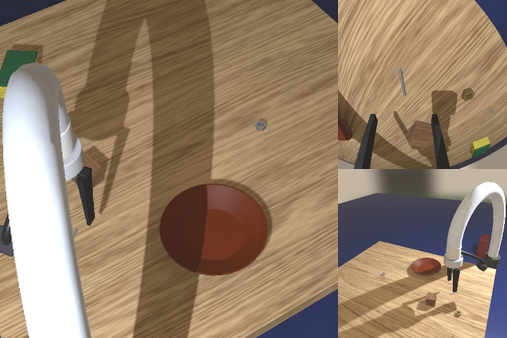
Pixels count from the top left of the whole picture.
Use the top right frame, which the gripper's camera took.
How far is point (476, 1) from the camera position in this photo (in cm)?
61.8

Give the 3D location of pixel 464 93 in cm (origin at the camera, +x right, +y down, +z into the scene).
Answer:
(6.9, 1.5, 17.5)

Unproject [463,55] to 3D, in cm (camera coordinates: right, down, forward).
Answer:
(5.7, -4.0, 14.4)

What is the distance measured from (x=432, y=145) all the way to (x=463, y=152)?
0.18 meters

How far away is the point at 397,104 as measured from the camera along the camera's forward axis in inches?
7.25

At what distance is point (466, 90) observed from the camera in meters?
0.17

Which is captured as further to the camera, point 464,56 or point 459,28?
point 464,56

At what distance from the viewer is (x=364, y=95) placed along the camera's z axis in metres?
0.17

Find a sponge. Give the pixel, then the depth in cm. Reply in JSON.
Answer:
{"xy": [479, 146], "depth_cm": 29.0}

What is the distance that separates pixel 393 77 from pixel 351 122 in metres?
0.16

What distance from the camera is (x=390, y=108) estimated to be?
0.19m

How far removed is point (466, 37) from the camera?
0.13m

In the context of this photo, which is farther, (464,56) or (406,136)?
(406,136)

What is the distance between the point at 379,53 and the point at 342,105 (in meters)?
0.14

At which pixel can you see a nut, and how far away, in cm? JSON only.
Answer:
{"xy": [468, 96], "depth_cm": 18.3}

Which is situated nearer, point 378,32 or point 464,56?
point 378,32

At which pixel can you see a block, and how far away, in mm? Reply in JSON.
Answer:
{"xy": [420, 134], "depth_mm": 188}

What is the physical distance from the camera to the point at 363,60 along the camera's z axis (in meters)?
0.13

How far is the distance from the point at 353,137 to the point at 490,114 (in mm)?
369

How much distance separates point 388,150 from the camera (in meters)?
0.30

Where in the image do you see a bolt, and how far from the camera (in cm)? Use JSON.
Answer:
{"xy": [492, 110], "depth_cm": 22.1}
